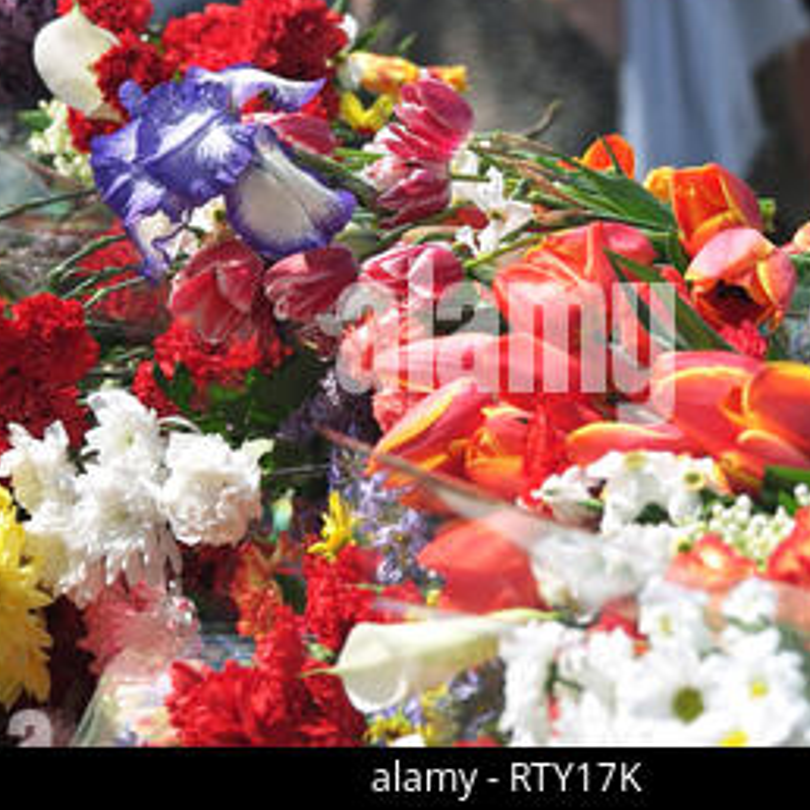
Grasp planning: width of the red carnation seen at x=265, y=698 (cm)?
6.7 centimeters.
What gripper opening do I need for the purple iris flower seen at x=215, y=164 (cm)?
10.6 centimeters.
Give me the range from the camera to the purple iris flower seen at x=215, y=164. Report lengths in cm.
99.0 centimeters.
How far back from the lens is the orange tulip seen at x=755, y=415 (cm)?
91.5 centimeters.
how far away is the red carnation seen at x=265, y=698 from the camera in this shot
Report lengths in cm.
93.2 centimeters.
